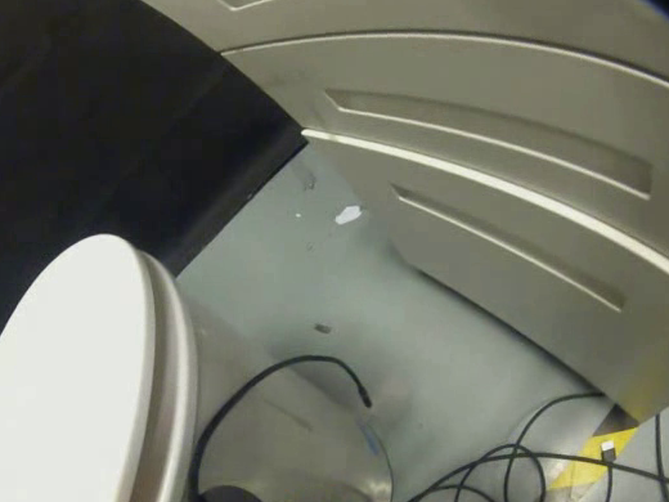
Q1. Which one is more distant from the lens: the surface at (434,408) or the surface at (368,237)?
A1. surface at (368,237)

Q2. In this picture, how far from the camera is the surface at (72,138), in inches? Number only.
A2. 25.7

Q3. Is the surface at (517,372) in excess of 40 inches from the lens?
A3. no

Q4. Give me the range from the camera to the surface at (50,117). (Unit: inches) Number only.
A4. 23.7

Q5. Need depth of the surface at (445,421) from the camera. (Unit: inches) Number only.
A5. 16.9

